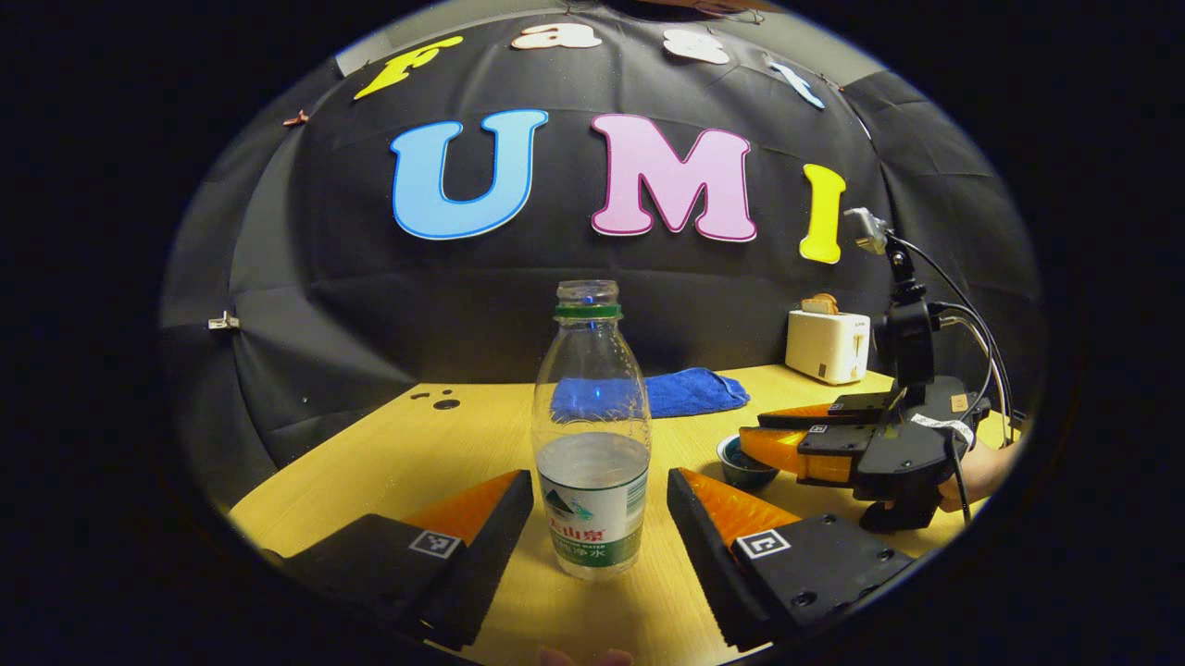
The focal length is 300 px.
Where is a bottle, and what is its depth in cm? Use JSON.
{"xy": [590, 410], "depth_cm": 12.8}
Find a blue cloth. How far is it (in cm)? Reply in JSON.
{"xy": [692, 391], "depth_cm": 52.3}
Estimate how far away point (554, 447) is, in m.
0.131
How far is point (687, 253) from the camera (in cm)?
58.4
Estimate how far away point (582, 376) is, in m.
0.129
